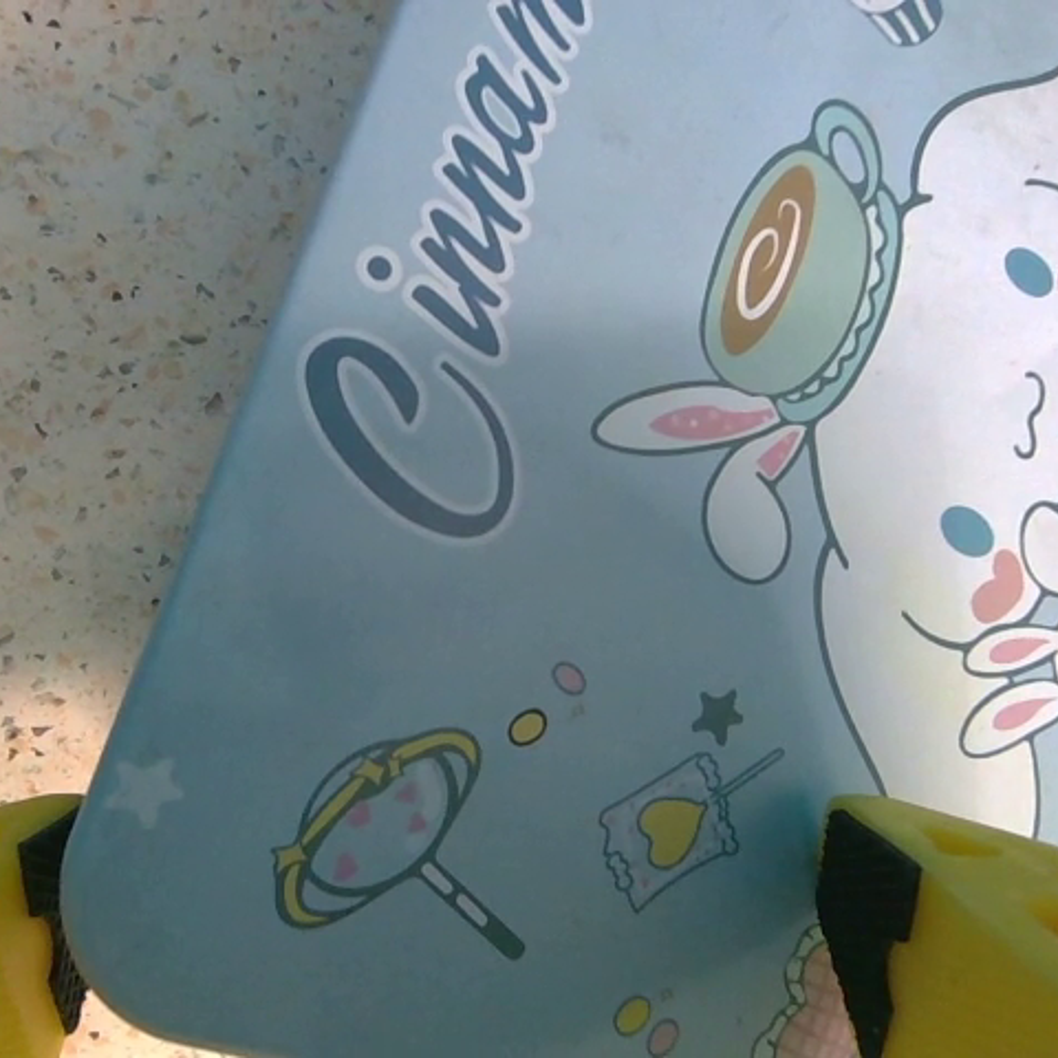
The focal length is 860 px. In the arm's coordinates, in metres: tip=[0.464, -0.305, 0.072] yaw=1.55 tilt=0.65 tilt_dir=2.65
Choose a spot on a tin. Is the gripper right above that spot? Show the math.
Tin: pixel (466, 662)
Spot straight below the gripper: (454, 843)
Error right in the image ≈ -0.004 m
Error up in the image ≈ 0.020 m
Image right, in the arm's axes = (cos(yaw), sin(yaw)) = (cos(1.55), sin(1.55)) = (0.021, 1.000)
Image up, in the arm's axes = (-sin(yaw), cos(yaw)) = (-1.000, 0.021)
Move = error right · image right + error up · image up = -0.004 · (0.021, 1.000) + 0.020 · (-1.000, 0.021) = (-0.020, -0.004) m
Goal = tip + move = (0.464, -0.305) + (-0.020, -0.004) = (0.444, -0.309) m
Distance to move = √((-0.020)² + (-0.004)²) = 0.02040 m
Lined up (within 0.02 m)? 0.02040 ≥ 0.02, so no
